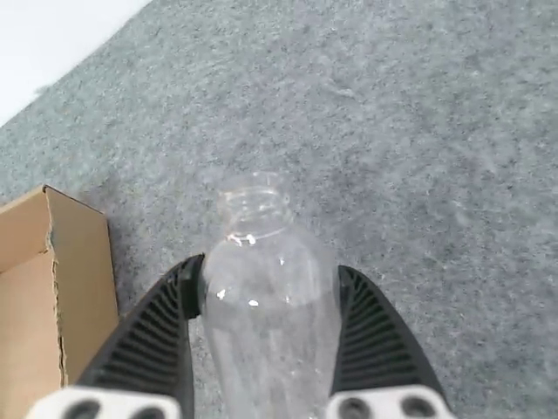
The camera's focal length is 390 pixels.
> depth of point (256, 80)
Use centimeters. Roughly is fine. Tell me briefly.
Point (256, 80) lies at roughly 30cm from the camera.
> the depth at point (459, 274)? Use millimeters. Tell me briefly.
Looking through the camera, point (459, 274) is about 198mm away.
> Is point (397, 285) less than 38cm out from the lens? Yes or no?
Yes
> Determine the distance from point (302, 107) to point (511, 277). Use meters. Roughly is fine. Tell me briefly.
Measured point to point, point (302, 107) and point (511, 277) are 0.16m apart.
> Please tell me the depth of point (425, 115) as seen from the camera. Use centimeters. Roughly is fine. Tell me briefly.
The camera is separated from point (425, 115) by 24cm.
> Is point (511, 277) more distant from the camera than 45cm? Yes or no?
No
